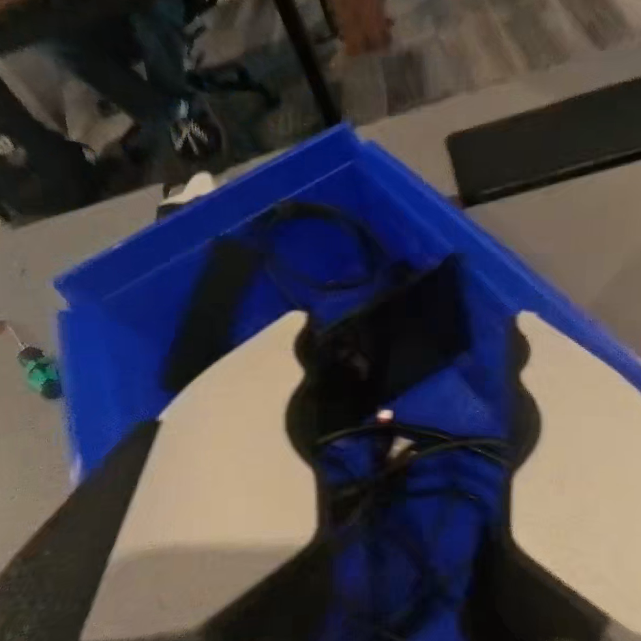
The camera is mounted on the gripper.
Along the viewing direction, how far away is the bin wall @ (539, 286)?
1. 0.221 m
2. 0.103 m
1
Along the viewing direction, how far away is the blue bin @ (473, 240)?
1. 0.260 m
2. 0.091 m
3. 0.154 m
1
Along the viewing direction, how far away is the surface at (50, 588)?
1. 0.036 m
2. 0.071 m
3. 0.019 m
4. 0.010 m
2
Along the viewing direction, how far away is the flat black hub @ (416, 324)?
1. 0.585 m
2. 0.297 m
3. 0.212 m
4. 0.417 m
2
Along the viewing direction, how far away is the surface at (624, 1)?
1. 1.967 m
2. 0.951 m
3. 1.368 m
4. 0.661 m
1
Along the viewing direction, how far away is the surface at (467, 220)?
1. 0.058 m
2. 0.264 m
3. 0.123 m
2
